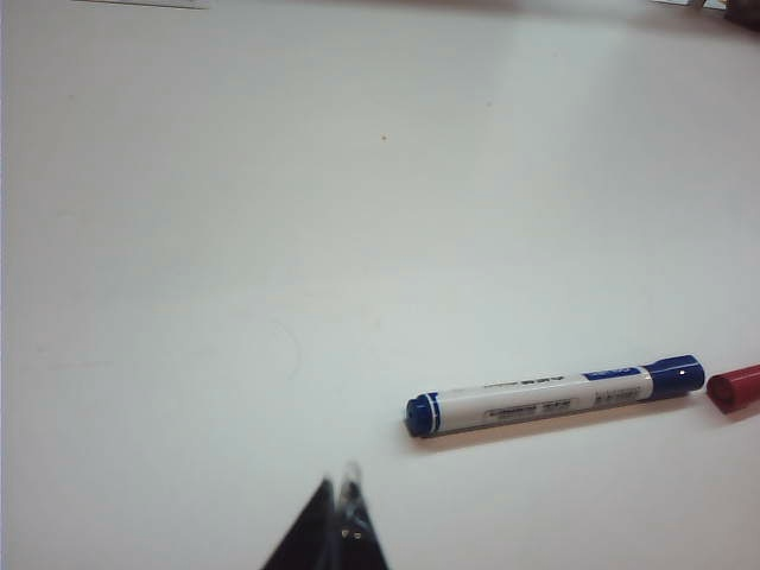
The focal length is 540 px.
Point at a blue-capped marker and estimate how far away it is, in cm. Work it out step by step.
Pixel: (468, 409)
Edge pixels: (551, 376), (557, 415)
Size in the image = sqrt((557 - 551)**2 + (415 - 376)**2) = 39 px
Physical size ~ 1.6 cm
Depth = focal length * physical size / size in the image = 540 * 1.6 / 39 = 22.2 cm
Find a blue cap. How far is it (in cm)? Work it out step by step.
Pixel: (679, 374)
Edge pixels: (671, 357), (678, 395)
Size in the image = sqrt((678 - 671)**2 + (395 - 357)**2) = 39 px
Physical size ~ 1.7 cm
Depth = focal length * physical size / size in the image = 540 * 1.7 / 39 = 23.5 cm
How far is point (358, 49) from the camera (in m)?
0.458
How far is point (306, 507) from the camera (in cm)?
18.4
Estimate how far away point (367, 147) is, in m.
0.355
